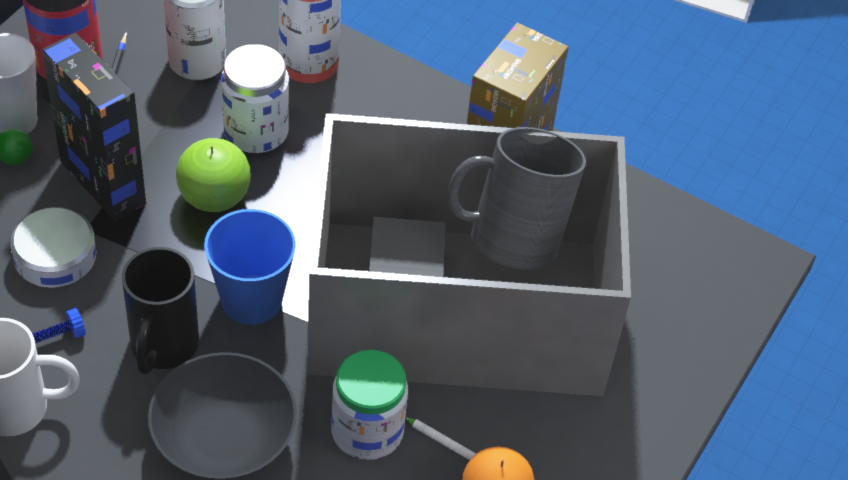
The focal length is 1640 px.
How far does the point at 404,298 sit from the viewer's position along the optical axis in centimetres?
154.2

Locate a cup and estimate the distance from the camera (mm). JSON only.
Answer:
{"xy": [250, 257], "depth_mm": 1700}

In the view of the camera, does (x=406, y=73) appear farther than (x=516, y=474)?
Yes

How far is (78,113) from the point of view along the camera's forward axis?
1671 millimetres

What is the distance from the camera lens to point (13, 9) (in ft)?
6.570

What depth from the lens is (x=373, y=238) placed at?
169.0 cm

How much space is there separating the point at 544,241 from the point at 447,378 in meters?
0.169

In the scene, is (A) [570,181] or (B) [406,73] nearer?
(A) [570,181]

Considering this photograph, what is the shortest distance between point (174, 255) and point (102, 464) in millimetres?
212

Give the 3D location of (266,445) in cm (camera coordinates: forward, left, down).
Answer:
(158.8, 15.2, 19.9)

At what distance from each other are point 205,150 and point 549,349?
0.426 m

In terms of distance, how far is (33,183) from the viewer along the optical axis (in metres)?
1.780

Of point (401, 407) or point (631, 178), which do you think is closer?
point (401, 407)

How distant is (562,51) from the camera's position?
1.720 metres

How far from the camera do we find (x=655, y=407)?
5.431 ft

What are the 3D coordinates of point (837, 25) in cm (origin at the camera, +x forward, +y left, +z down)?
(327.1, -82.4, -42.8)

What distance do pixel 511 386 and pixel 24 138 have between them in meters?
0.592

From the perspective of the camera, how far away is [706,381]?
5.509ft
